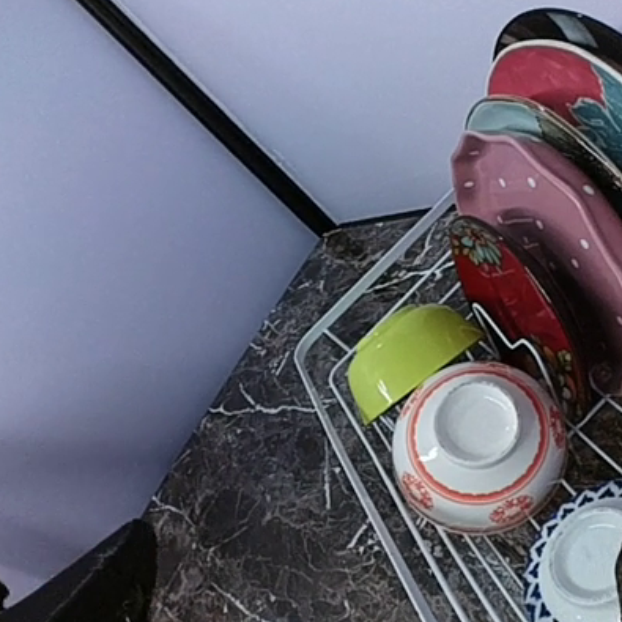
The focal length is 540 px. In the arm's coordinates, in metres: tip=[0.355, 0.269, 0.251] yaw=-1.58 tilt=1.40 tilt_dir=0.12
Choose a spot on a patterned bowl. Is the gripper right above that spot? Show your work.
Patterned bowl: pixel (481, 433)
Where the gripper would land: below the picture
Offset right in the picture ≈ -0.044 m
Offset up in the picture ≈ 0.132 m
Picture right, in the arm's axes = (cos(yaw), sin(yaw)) = (cos(-1.58), sin(-1.58)) = (-0.009, -1.000)
Picture up, in the arm's axes = (-sin(yaw), cos(yaw)) = (1.000, -0.009)
Move = offset right × picture right + offset up × picture up = -0.044 × (-0.009, -1.000) + 0.132 × (1.000, -0.009) = (0.132, 0.043) m
New position = tip + move = (0.355, 0.269) + (0.132, 0.043) = (0.487, 0.312) m
Distance to move = √(0.132² + 0.043²) = 0.139 m
Lined up (within 0.02 m)? 0.139 ≥ 0.02, so no
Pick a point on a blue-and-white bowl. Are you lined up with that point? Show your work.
Blue-and-white bowl: pixel (570, 596)
Where the gripper would land: below the picture
Offset right in the picture ≈ -0.020 m
Offset up in the picture ≈ 0.038 m
Picture right, in the arm's axes = (cos(yaw), sin(yaw)) = (cos(-1.58), sin(-1.58)) = (-0.009, -1.000)
Picture up, in the arm's axes = (-sin(yaw), cos(yaw)) = (1.000, -0.009)
Move = offset right × picture right + offset up × picture up = -0.020 × (-0.009, -1.000) + 0.038 × (1.000, -0.009) = (0.038, 0.020) m
New position = tip + move = (0.355, 0.269) + (0.038, 0.020) = (0.393, 0.289) m
Distance to move = √(0.038² + 0.020²) = 0.043 m
Lined up (within 0.02 m)? 0.043 ≥ 0.02, so no
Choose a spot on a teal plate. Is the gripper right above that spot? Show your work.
Teal plate: pixel (556, 74)
Where the gripper would land: below the picture
Offset right in the picture ≈ 0.091 m
Offset up in the picture ≈ 0.270 m
Picture right, in the arm's axes = (cos(yaw), sin(yaw)) = (cos(-1.58), sin(-1.58)) = (-0.009, -1.000)
Picture up, in the arm's axes = (-sin(yaw), cos(yaw)) = (1.000, -0.009)
Move = offset right × picture right + offset up × picture up = 0.091 × (-0.009, -1.000) + 0.270 × (1.000, -0.009) = (0.269, -0.093) m
New position = tip + move = (0.355, 0.269) + (0.269, -0.093) = (0.624, 0.176) m
Distance to move = √(0.269² + (-0.093)²) = 0.285 m
Lined up (within 0.02 m)? 0.285 ≥ 0.02, so no
